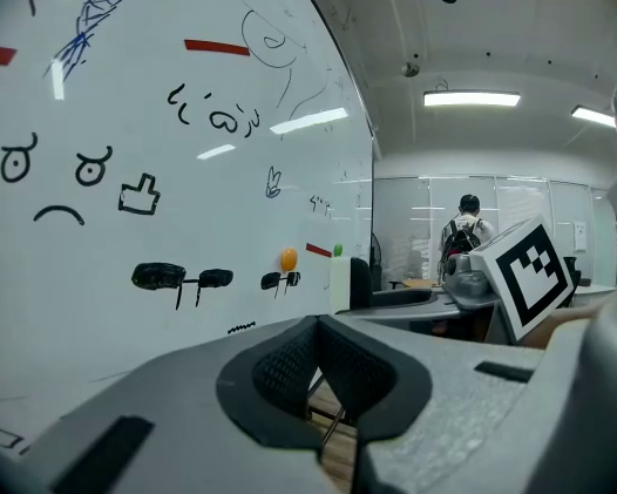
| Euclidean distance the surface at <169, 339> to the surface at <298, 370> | 4 inches |
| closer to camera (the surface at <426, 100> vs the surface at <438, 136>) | The surface at <426, 100> |
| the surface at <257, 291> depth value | 7 inches |
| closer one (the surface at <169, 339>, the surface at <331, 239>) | The surface at <169, 339> |
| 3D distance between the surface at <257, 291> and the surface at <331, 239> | 8 inches |
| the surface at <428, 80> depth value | 56 inches |
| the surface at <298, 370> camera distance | 3 inches |
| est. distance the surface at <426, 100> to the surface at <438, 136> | 45 inches |
